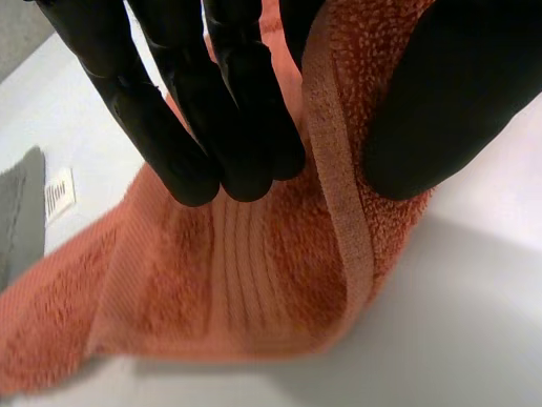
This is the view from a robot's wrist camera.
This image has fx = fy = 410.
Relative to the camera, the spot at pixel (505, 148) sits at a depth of 0.140 meters.
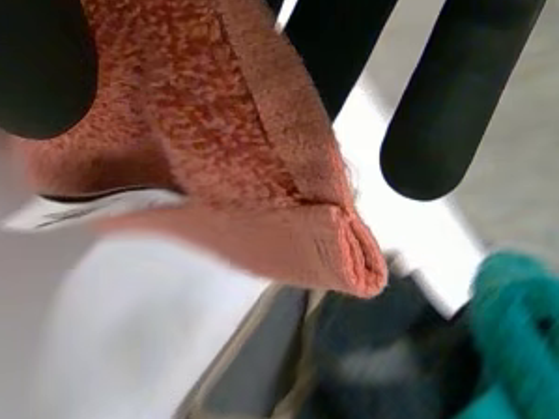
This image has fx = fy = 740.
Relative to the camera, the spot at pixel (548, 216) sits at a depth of 0.684 meters.
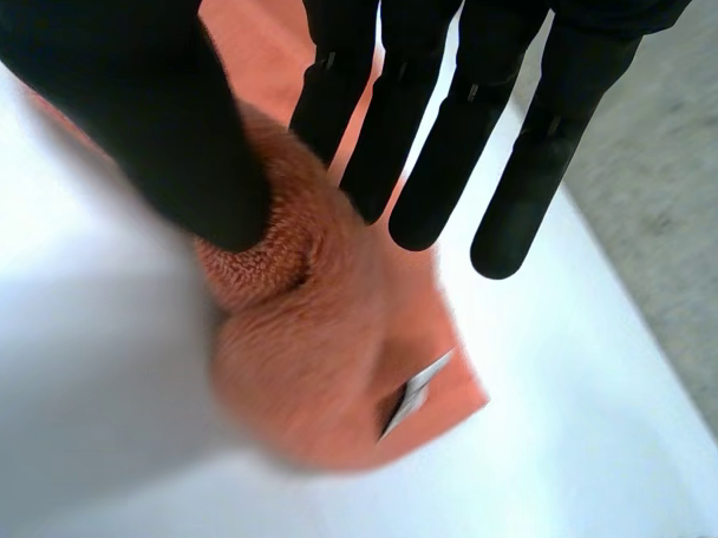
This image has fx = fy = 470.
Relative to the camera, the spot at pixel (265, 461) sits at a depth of 0.167 meters.
